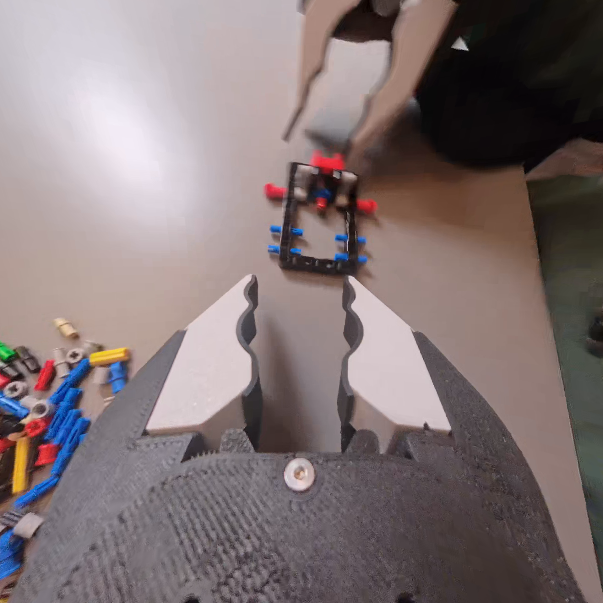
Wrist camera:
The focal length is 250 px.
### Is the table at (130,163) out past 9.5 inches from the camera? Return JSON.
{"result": false}

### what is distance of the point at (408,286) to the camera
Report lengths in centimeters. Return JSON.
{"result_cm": 19.4}

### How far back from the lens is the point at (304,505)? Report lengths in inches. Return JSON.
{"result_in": 1.8}

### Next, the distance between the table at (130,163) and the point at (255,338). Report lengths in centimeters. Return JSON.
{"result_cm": 15.6}

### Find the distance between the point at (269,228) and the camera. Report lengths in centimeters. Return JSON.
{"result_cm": 18.8}

